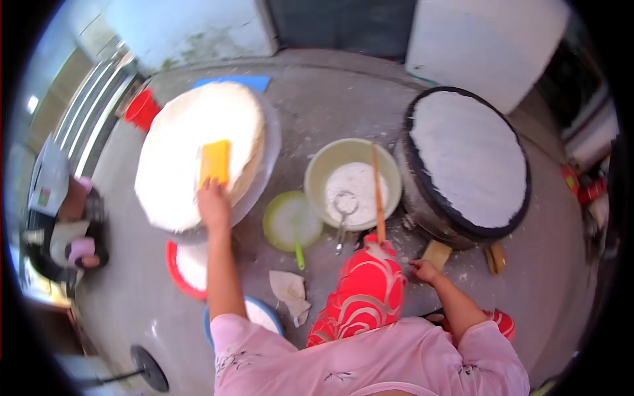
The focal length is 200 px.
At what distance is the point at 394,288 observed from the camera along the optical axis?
30.6 centimetres

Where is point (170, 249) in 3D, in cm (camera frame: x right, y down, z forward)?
(-64.9, 27.9, 71.0)

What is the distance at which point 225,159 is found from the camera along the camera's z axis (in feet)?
1.670

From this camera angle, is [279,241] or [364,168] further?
[364,168]

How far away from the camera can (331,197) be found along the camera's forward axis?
0.809 metres

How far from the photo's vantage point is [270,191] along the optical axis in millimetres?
866

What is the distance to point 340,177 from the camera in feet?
2.749

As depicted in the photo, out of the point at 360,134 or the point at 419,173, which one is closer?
the point at 419,173

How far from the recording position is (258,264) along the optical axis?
2.496 feet

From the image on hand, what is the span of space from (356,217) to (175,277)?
84.2 centimetres

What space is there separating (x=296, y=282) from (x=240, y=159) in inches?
19.07

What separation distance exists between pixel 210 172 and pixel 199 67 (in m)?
1.416

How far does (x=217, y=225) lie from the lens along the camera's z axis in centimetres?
37.2

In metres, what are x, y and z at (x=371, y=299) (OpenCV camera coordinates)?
(0.098, 0.197, 0.307)

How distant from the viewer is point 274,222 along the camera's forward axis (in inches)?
29.12

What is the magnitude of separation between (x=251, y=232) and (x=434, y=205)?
680 mm

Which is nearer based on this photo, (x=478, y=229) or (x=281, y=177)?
(x=478, y=229)

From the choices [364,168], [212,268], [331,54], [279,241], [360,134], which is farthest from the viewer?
[331,54]

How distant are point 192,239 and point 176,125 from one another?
1.263 feet

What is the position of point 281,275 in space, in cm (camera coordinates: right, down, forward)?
(-13.3, 34.8, 74.1)

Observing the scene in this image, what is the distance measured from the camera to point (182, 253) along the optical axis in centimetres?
71.8

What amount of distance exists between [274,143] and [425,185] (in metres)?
0.451

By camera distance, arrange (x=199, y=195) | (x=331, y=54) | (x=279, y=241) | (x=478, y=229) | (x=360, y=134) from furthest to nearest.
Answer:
(x=331, y=54) > (x=360, y=134) > (x=279, y=241) > (x=478, y=229) > (x=199, y=195)
